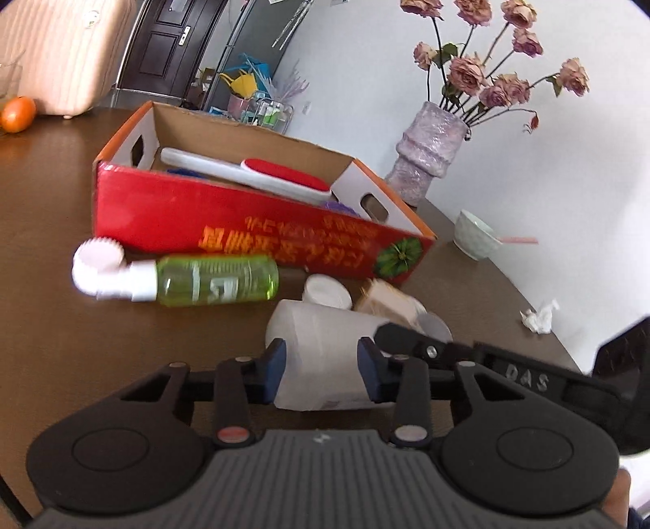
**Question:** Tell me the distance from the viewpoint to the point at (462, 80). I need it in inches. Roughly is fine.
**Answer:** About 16 inches from the camera.

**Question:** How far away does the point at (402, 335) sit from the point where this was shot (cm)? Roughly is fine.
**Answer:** Roughly 15 centimeters from the viewpoint.

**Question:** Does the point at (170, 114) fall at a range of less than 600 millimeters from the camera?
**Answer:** yes

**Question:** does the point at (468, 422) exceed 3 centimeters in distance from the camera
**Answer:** yes

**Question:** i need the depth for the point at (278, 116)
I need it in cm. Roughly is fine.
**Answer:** I'd say 183 centimeters.

